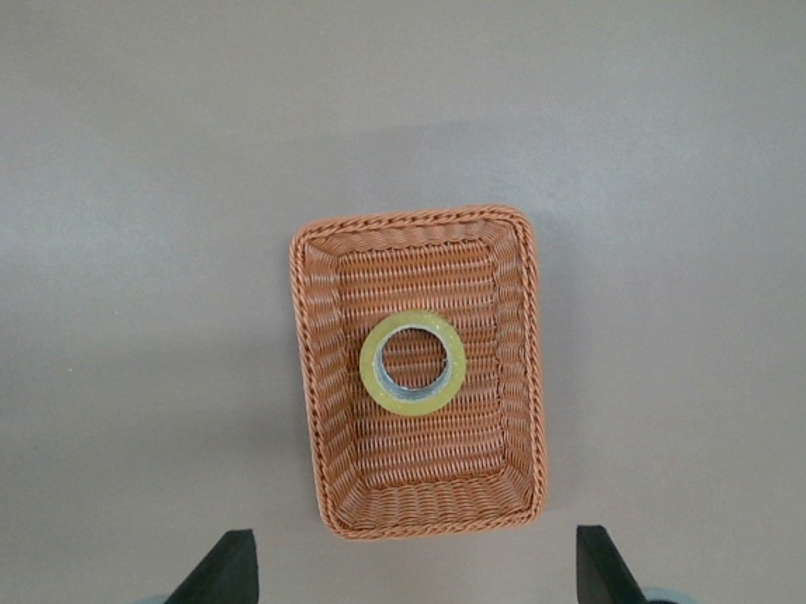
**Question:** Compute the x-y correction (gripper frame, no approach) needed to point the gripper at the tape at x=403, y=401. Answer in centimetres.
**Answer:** Left by 3.7 centimetres, down by 5.3 centimetres.

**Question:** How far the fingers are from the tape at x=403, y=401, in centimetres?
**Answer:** Around 41.3 centimetres.

